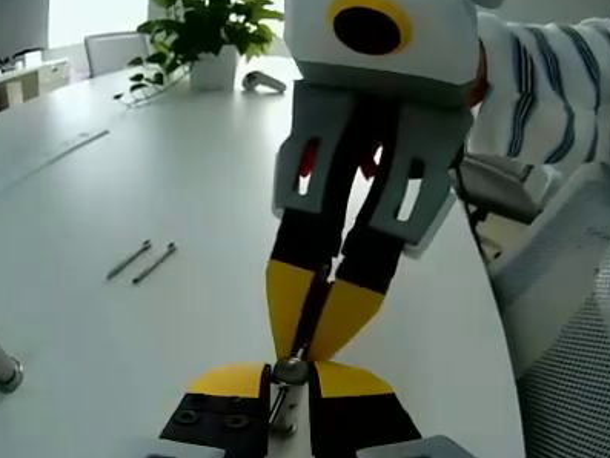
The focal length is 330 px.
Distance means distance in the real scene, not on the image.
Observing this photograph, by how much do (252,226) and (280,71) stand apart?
44.22 inches

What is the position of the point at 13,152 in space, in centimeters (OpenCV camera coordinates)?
(-49.6, -12.8, 37.9)

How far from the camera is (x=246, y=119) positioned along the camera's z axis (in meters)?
0.589

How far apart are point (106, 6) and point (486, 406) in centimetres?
379.2

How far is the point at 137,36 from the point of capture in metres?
1.421

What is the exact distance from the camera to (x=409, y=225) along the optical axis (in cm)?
12.3

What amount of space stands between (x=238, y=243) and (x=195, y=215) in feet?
0.196

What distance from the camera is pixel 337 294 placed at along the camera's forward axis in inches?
4.88

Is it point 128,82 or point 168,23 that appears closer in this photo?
point 168,23

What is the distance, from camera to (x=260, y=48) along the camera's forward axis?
820 millimetres

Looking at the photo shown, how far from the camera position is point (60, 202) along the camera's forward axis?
0.941ft

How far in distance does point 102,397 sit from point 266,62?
1.645 meters

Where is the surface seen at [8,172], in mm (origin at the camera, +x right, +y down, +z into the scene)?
(-430, -80, 323)

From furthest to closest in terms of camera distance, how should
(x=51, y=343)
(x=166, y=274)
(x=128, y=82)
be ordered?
1. (x=128, y=82)
2. (x=166, y=274)
3. (x=51, y=343)

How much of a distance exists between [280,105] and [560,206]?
0.626m

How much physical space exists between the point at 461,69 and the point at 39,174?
1.565ft

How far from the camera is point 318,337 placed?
0.406 ft

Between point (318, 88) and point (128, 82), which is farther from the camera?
point (128, 82)

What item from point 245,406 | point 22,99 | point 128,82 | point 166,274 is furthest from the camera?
point 22,99

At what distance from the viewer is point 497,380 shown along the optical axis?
186 mm

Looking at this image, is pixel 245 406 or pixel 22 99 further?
pixel 22 99

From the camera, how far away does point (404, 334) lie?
0.712 ft

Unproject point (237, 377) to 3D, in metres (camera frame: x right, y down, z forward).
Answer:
(-0.022, 0.049, 0.098)
